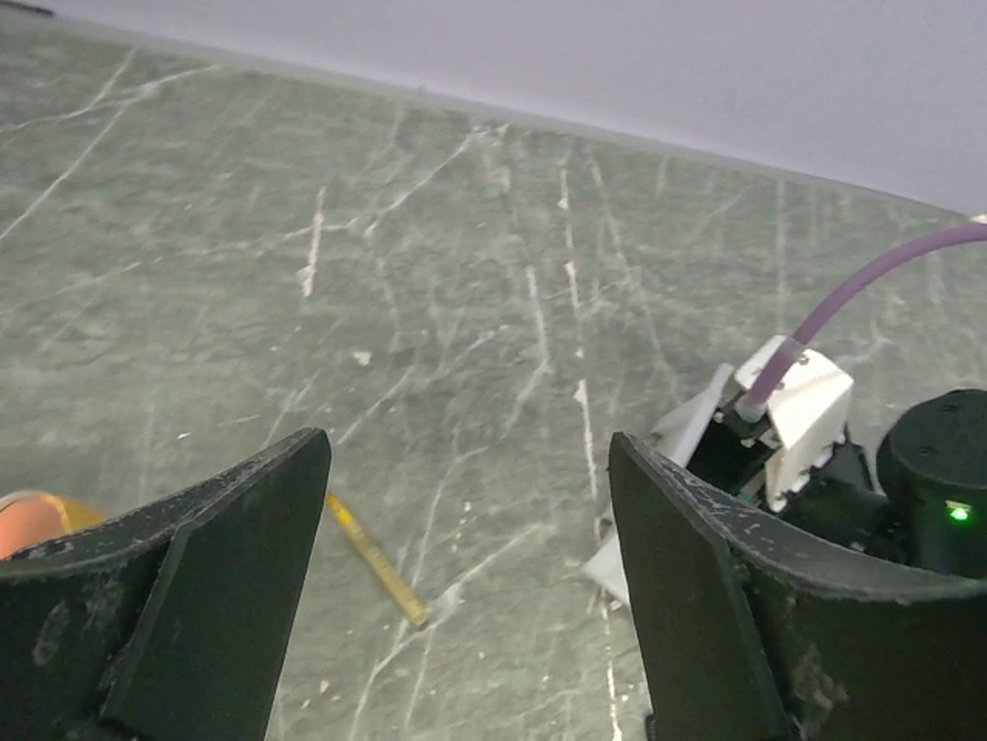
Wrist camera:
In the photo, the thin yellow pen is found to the left of the gripper.
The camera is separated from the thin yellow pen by 39.8 centimetres.
